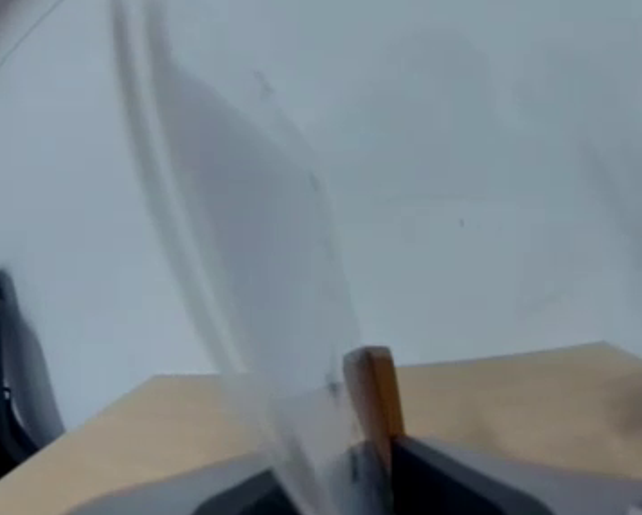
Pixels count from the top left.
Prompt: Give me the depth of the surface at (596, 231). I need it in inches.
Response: About 15.3 inches

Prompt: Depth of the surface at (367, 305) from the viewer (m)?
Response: About 0.470 metres

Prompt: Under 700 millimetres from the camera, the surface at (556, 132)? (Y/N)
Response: Y

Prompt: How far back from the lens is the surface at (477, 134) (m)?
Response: About 0.432 metres

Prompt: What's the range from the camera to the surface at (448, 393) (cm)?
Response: About 33.1 centimetres

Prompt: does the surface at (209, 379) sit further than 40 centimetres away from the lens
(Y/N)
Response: Y

